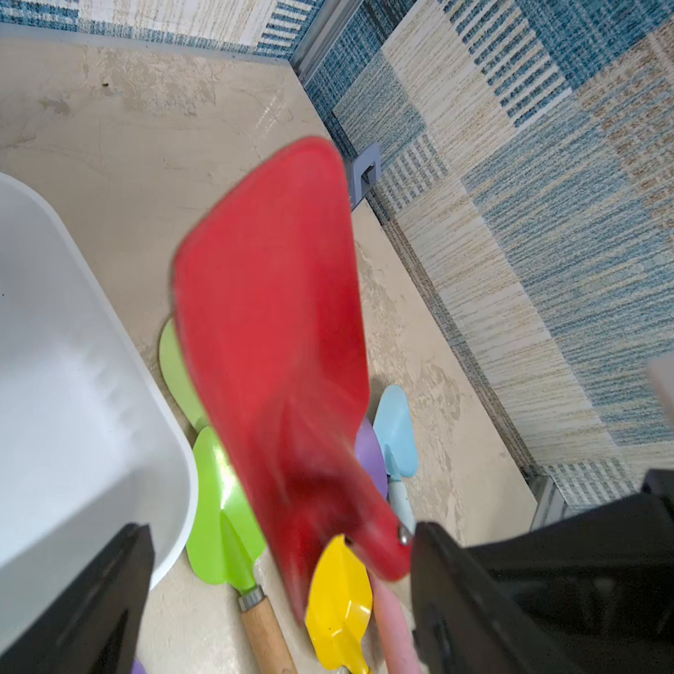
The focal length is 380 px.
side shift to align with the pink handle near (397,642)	0.094 metres right.
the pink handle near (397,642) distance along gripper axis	0.103 metres.
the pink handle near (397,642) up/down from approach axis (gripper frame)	0.267 metres down.
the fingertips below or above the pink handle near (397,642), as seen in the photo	Above.
